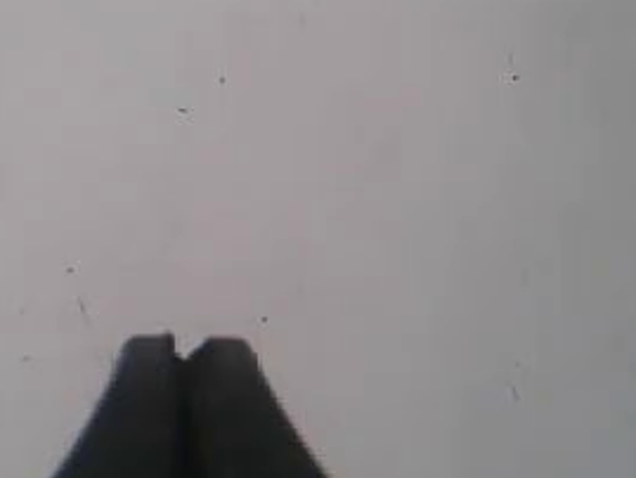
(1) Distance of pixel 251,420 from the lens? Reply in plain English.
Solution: It's 10.0 centimeters away.
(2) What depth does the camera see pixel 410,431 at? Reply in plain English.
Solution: 26.7 centimeters, roughly.
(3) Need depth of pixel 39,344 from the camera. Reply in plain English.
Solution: 28.2 centimeters from the camera.
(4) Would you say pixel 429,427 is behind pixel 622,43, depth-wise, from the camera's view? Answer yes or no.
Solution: no
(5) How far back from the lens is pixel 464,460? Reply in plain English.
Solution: Around 26.3 centimeters.
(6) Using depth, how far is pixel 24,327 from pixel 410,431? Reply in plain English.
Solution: roughly 9.6 centimeters
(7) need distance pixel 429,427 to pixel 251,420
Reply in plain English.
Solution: Somewhere around 17.3 centimeters.
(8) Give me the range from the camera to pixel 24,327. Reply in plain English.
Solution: The depth is 28.5 centimeters.
